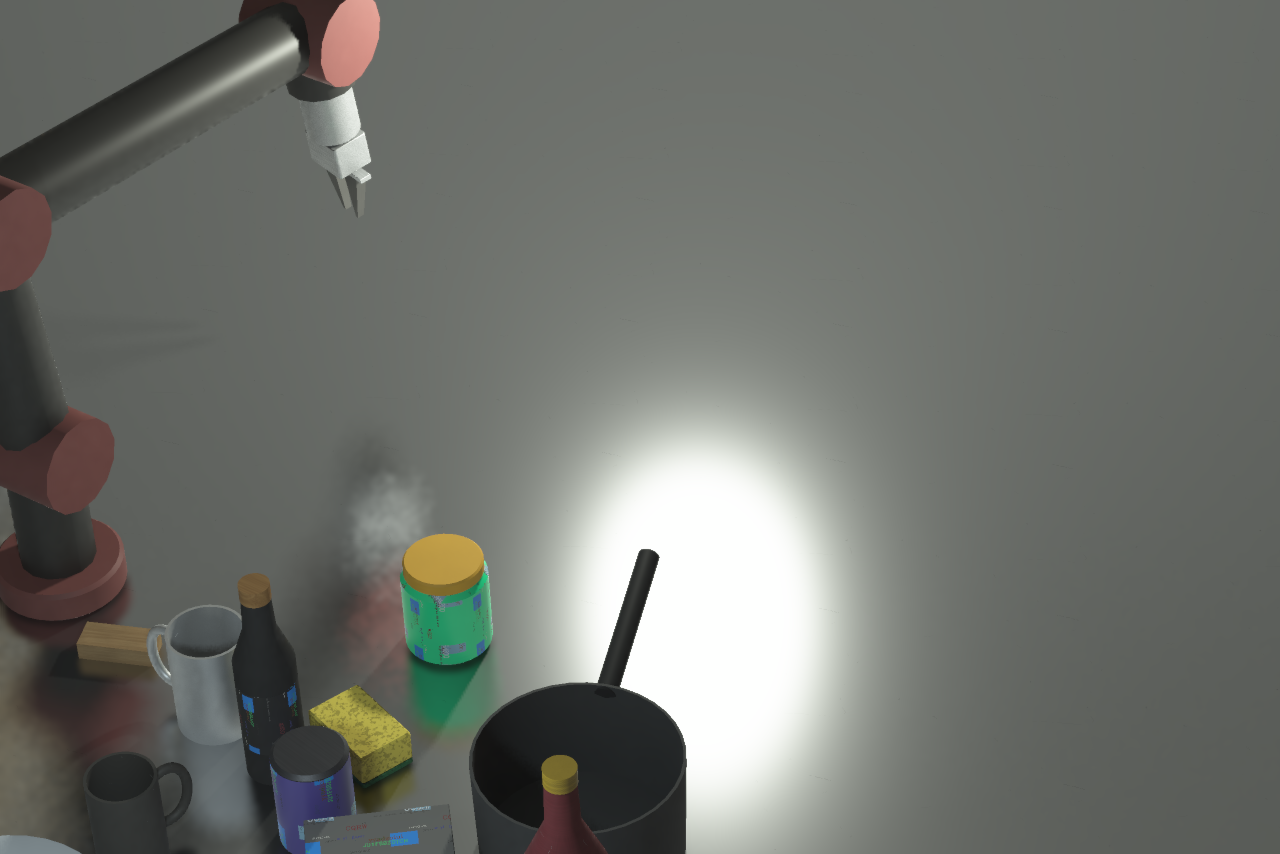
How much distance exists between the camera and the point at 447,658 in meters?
3.28

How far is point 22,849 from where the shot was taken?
3.10m

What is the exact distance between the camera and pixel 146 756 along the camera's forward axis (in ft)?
10.52

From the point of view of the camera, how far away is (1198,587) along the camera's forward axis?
11.016ft

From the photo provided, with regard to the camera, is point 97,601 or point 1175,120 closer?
point 97,601

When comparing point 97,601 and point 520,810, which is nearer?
point 520,810

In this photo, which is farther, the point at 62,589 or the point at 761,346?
the point at 761,346

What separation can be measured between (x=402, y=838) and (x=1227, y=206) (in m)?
1.41

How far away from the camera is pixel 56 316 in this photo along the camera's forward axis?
148.67 inches

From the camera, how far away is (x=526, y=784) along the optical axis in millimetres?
3156

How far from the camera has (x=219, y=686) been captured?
3171 millimetres

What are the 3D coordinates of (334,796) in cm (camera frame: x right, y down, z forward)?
(-28.2, 34.0, 304.7)

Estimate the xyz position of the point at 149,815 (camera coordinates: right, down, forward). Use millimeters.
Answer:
(-450, 356, 3034)

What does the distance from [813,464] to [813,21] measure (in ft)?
2.94

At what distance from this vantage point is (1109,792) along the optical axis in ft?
10.28

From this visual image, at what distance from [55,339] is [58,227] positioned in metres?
0.22

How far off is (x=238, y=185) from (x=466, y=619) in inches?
36.02
